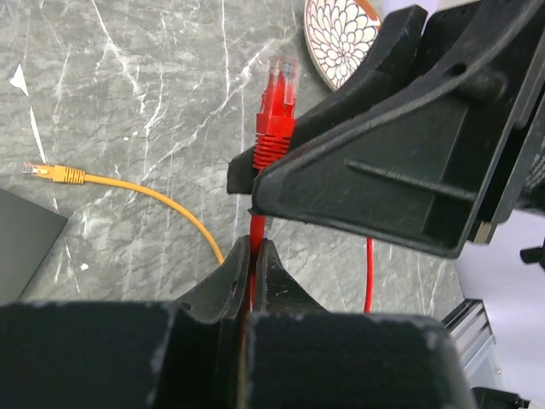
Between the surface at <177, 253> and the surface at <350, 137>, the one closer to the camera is the surface at <350, 137>.
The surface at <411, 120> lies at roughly 4.5 in from the camera.
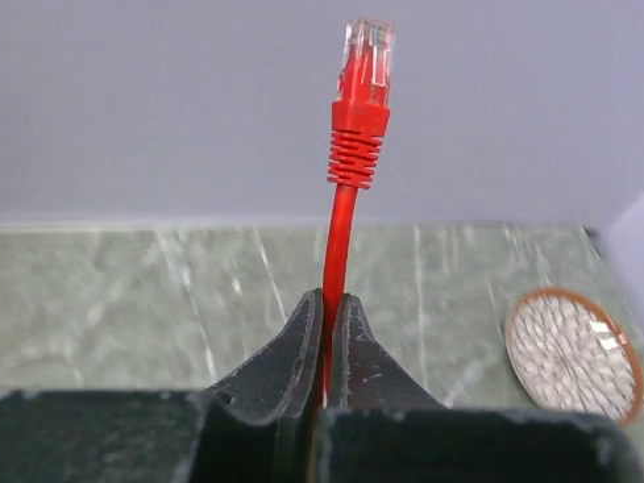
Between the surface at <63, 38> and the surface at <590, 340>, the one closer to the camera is the surface at <63, 38>.
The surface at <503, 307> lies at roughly 28.3 in from the camera.
